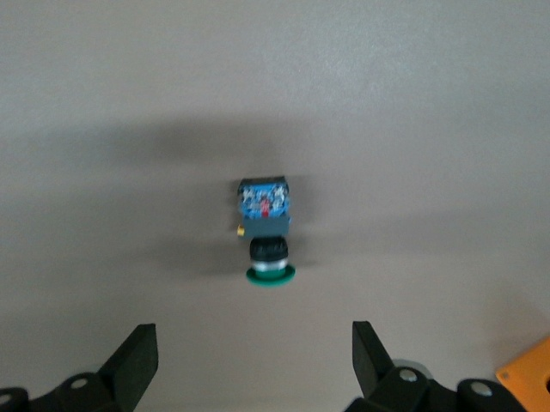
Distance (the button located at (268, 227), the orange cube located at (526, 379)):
27 centimetres.
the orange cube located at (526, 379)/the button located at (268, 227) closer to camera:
The button.
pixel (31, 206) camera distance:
26 centimetres.
